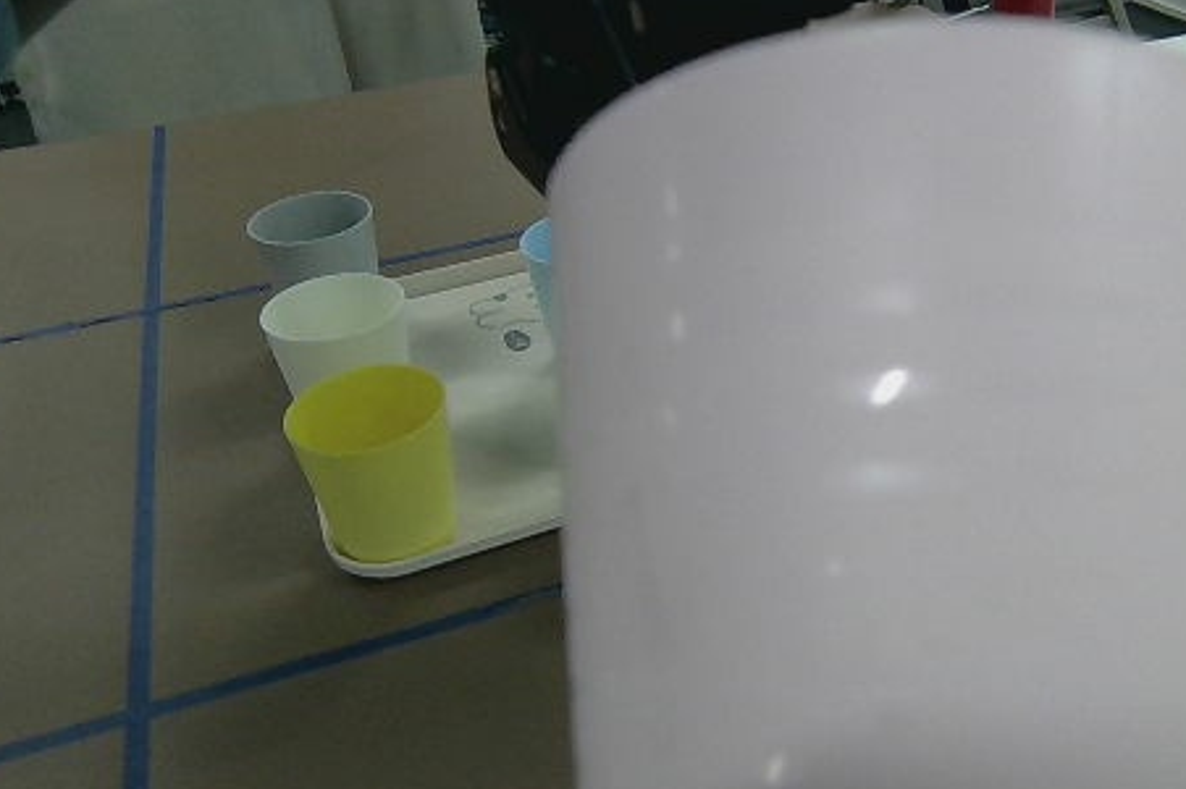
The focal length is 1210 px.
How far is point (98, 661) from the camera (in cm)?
57.0
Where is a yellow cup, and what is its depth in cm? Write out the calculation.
Pixel: (368, 428)
Endpoints: (352, 370), (407, 556)
Size in the image = √((407 - 352)² + (556 - 370)²) = 194 px
True size ≈ 9.8 cm
Depth = focal length · true size / size in the image = 1210 · 9.8 / 194 = 61.1 cm
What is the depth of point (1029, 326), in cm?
12.2
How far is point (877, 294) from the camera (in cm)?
12.2
